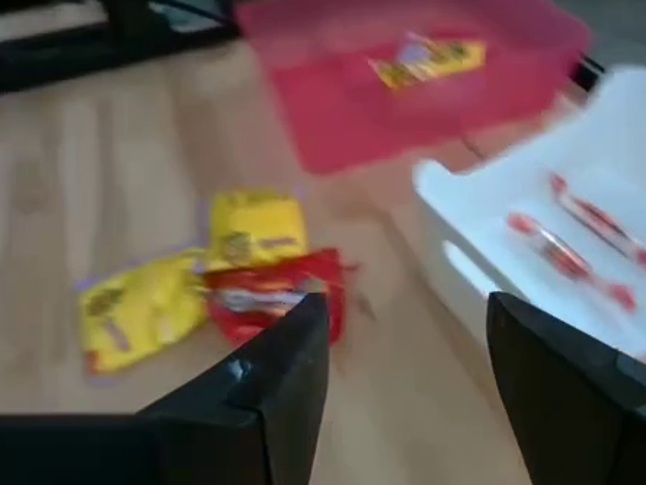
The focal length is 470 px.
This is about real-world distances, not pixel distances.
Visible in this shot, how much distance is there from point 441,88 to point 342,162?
3.62 inches

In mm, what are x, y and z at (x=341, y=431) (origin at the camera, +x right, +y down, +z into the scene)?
(10, 98, 245)

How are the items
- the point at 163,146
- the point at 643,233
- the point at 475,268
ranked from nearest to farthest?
the point at 475,268 < the point at 643,233 < the point at 163,146

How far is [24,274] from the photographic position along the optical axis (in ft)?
1.11

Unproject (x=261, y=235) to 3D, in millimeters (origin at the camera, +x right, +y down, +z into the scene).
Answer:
(-39, -5, 314)

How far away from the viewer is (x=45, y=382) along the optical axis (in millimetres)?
284

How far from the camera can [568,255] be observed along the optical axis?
280mm

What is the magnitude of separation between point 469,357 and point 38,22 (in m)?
0.62

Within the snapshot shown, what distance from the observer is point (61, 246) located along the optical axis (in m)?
0.35

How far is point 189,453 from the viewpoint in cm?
4.1

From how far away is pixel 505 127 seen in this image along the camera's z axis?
38.7 cm

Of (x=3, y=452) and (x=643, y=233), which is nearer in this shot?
(x=3, y=452)

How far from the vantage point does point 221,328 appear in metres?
0.28

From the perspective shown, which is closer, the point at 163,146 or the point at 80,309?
the point at 80,309

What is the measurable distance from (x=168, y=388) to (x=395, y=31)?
40.6cm

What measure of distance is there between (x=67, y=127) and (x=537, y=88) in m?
0.41

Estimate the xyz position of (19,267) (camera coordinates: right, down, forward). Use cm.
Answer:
(-20.4, 1.7, 34.3)

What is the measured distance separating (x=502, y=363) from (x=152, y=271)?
25.9 centimetres

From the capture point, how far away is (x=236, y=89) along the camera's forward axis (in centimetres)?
46.2

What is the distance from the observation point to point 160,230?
0.35m

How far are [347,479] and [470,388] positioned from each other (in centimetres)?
8.0

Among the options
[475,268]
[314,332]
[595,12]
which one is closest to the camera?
[314,332]

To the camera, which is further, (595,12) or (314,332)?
(595,12)
